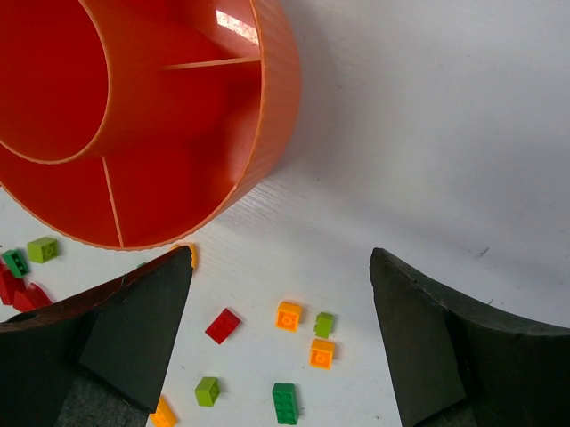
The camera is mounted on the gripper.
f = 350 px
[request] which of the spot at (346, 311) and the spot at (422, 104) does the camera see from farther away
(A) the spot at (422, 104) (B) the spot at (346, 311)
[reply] B
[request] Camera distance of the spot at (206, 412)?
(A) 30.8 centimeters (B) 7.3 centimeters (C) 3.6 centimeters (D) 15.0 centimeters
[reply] A
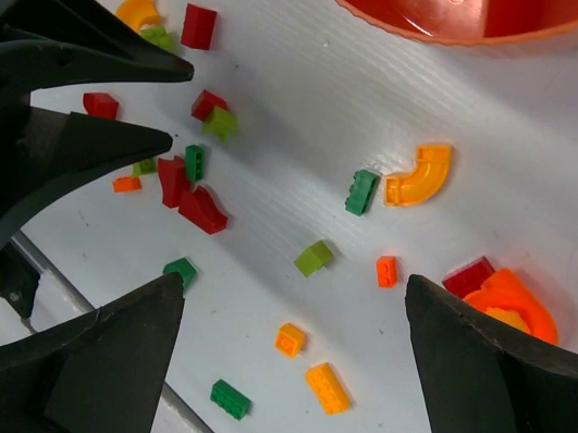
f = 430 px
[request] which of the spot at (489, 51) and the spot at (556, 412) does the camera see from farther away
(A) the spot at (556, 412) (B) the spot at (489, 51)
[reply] B
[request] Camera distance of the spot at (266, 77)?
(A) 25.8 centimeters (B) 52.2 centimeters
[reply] A
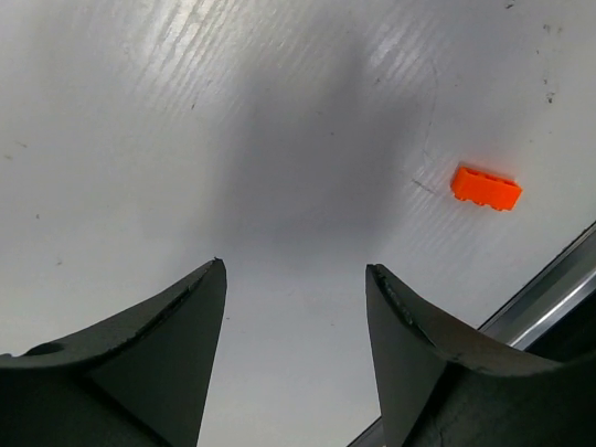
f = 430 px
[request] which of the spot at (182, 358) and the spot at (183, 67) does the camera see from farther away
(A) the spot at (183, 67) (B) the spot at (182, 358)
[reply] A
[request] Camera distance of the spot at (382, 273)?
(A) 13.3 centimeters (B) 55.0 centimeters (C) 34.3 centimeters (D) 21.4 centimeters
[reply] A
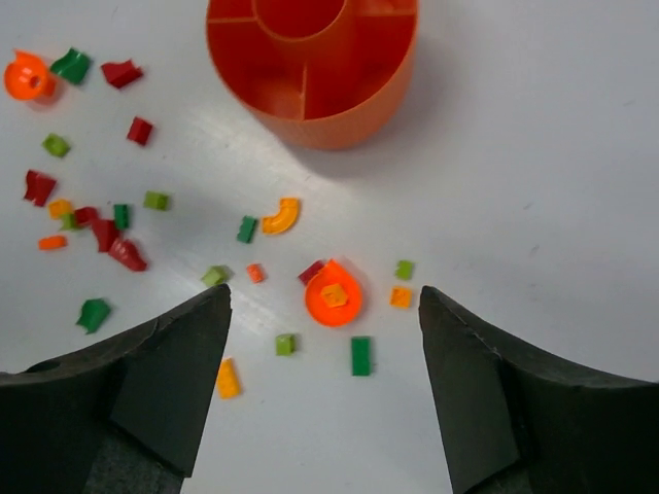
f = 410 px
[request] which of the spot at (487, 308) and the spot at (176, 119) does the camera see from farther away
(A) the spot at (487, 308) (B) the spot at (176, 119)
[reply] B
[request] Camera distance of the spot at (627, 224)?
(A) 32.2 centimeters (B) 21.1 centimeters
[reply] A
